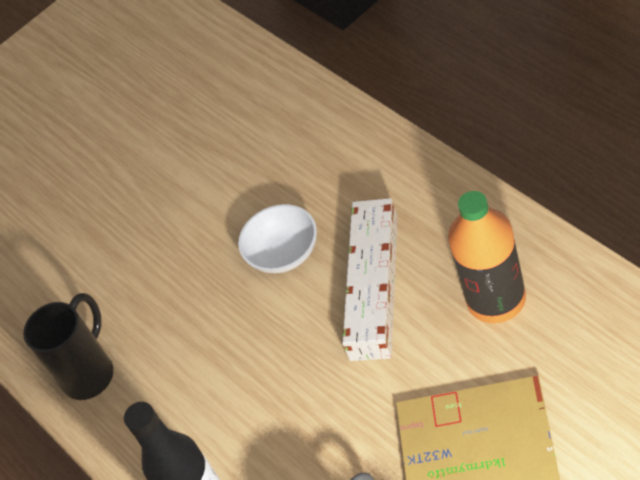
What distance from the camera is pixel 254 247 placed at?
5.437 ft

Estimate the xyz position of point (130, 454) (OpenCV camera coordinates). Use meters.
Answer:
(-0.215, 0.243, 1.540)

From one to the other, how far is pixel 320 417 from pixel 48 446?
0.949 m

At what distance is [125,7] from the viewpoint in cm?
198.9

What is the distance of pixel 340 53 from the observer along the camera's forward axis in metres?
2.701

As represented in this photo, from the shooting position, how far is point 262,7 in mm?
2833

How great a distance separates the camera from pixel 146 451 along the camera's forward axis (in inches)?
51.90

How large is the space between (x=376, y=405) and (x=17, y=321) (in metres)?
0.486

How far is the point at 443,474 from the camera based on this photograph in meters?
1.417

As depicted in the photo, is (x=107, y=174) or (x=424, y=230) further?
(x=107, y=174)

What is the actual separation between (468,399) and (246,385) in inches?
10.32

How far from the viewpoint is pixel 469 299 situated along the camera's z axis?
1509mm

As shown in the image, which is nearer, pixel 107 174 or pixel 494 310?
pixel 494 310

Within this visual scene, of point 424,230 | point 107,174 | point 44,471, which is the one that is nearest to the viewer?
point 424,230

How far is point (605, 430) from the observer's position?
4.654 feet

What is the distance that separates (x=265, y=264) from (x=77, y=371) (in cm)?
26.0

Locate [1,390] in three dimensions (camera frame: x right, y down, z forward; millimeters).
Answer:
(-566, 267, 2415)
